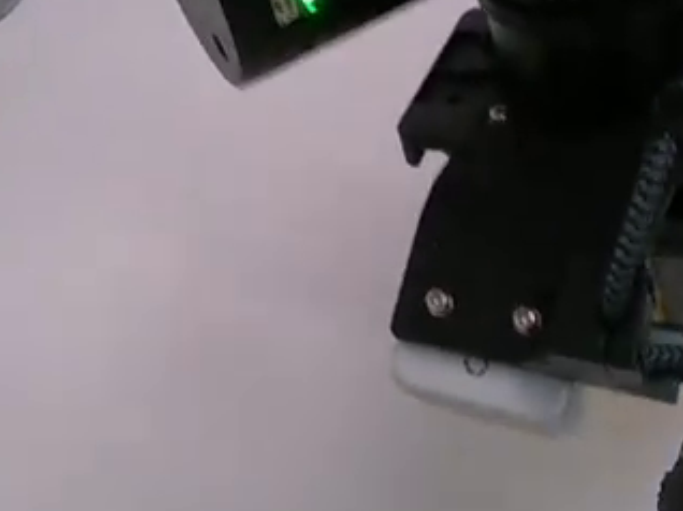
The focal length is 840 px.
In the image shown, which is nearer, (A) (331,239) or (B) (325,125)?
(A) (331,239)

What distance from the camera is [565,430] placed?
188 millimetres

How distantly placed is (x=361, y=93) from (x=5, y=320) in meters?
0.207

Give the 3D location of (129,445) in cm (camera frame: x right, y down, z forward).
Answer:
(-8.6, 7.6, 34.0)

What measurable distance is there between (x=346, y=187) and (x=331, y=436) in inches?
4.73

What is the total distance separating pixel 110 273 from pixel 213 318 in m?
0.059

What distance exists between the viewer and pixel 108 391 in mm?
355

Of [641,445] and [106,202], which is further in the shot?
[106,202]

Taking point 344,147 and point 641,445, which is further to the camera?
point 344,147

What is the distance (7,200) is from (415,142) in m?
0.276

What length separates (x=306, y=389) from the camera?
1.125ft

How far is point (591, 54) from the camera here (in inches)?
7.74

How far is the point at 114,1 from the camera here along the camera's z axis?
0.505 m

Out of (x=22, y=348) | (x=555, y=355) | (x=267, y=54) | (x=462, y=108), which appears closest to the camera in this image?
(x=267, y=54)

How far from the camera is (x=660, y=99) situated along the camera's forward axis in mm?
184

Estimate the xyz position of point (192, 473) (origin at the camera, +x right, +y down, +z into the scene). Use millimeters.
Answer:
(-58, 84, 330)

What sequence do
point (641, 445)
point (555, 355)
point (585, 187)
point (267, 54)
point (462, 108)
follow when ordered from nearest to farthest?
point (267, 54) < point (555, 355) < point (585, 187) < point (462, 108) < point (641, 445)

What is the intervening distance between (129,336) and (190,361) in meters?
0.033

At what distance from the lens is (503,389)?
187 mm

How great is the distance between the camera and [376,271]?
1.205 feet

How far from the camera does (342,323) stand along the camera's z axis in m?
0.356

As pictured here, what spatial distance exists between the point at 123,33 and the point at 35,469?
265mm

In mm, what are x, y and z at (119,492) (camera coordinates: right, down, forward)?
(-87, 92, 330)
